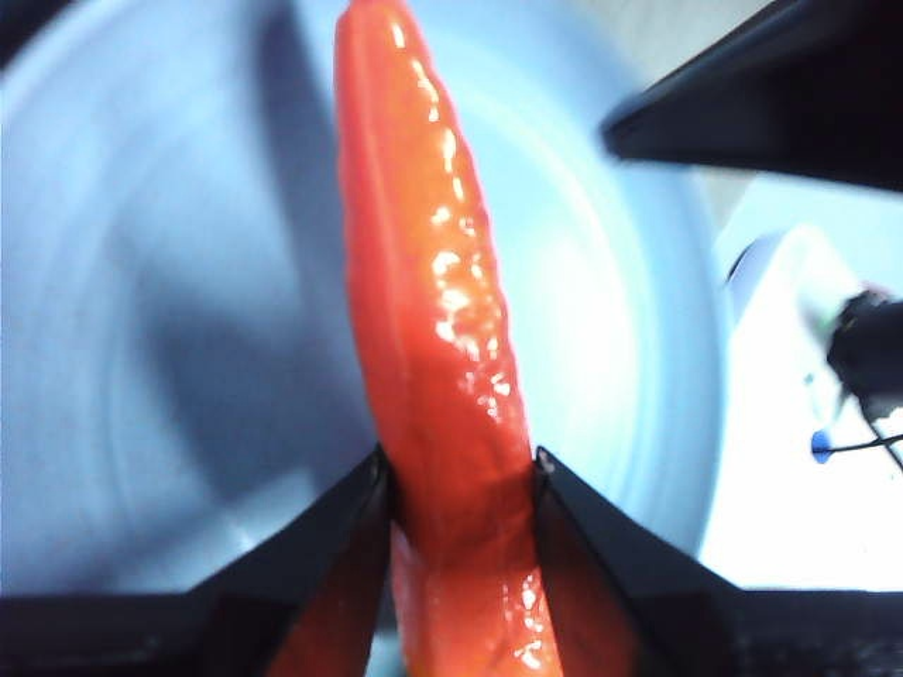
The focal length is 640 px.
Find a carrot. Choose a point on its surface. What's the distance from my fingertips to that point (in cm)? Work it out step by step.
Where the fingertips would meet: pixel (461, 468), depth ~ 13.3 cm
Carrot: pixel (425, 289), depth ~ 11.0 cm
Ahead = object depth - fingertip depth = 11.0 - 13.3 = -2.3 cm
Right of the fingertips ~ -0.6 cm
Down from the fingertips ~ -3.5 cm
Straight-line distance = sqrt(ahead**2 + right**2 + down**2) = sqrt((-2.3)**2 + (-0.6)**2 + (-3.5)**2) = 4.2 cm
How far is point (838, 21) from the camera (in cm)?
11.2
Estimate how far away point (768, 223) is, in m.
0.357
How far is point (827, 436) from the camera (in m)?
0.352
